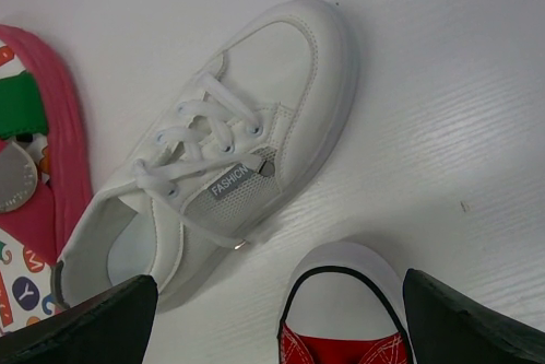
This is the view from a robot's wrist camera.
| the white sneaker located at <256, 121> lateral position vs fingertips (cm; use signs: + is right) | -1.5 |
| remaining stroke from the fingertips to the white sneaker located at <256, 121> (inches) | 4.6 |
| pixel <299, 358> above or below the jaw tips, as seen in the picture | below |
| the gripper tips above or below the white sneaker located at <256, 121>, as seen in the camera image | below |
